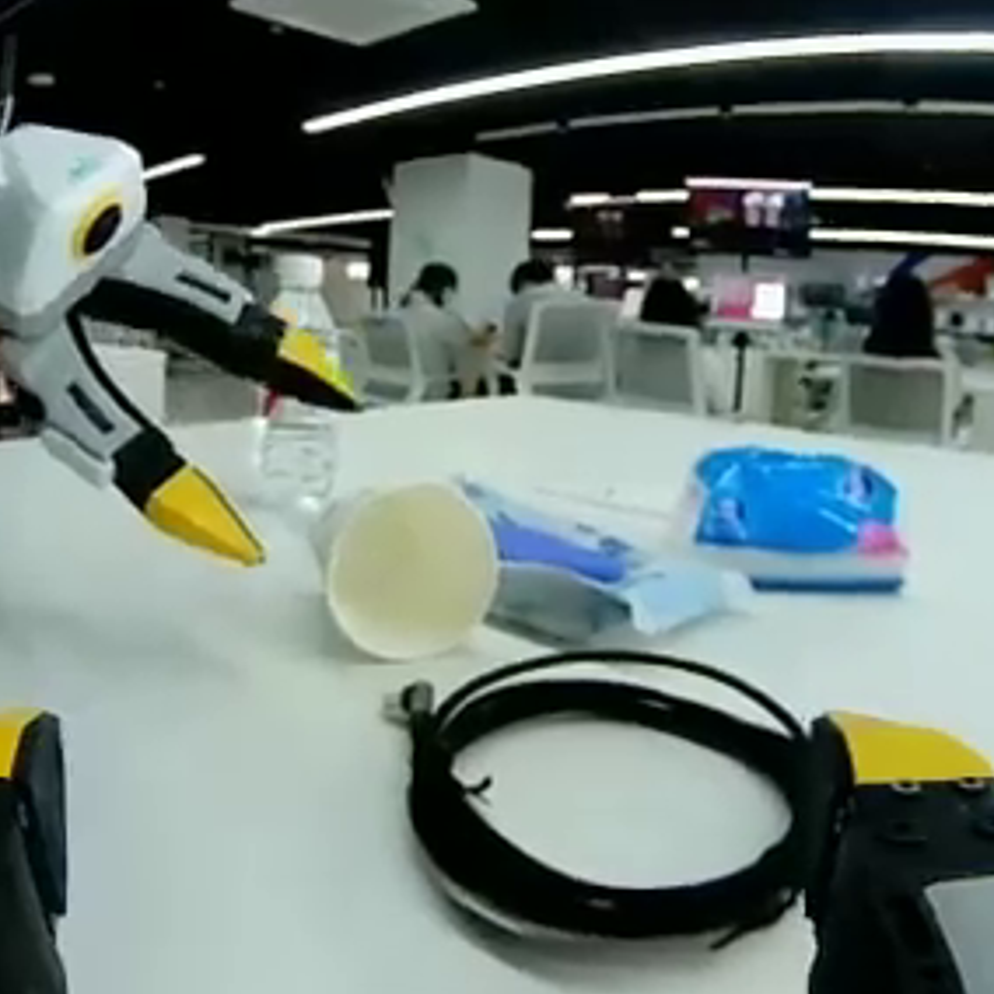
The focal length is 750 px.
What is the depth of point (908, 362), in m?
2.33
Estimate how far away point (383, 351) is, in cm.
444.1
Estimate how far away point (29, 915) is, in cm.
6.1
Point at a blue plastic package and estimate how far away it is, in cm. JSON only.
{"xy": [792, 516], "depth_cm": 38.1}
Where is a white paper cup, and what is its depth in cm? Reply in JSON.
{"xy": [411, 568], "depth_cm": 30.1}
